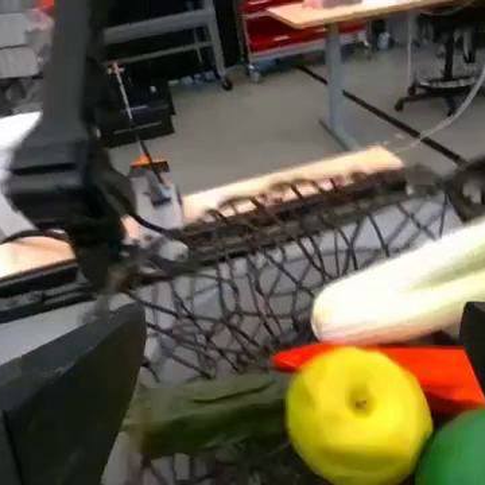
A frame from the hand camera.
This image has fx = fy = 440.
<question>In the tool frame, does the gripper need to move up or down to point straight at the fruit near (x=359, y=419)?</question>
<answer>down</answer>
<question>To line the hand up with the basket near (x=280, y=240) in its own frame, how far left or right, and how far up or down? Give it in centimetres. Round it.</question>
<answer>right: 1cm and down: 10cm</answer>
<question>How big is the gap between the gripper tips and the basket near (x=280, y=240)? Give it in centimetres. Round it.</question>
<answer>roughly 33cm</answer>
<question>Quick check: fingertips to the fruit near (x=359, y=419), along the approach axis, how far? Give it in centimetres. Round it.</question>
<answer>roughly 6cm</answer>
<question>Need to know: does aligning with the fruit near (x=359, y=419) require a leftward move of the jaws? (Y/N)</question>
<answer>N</answer>
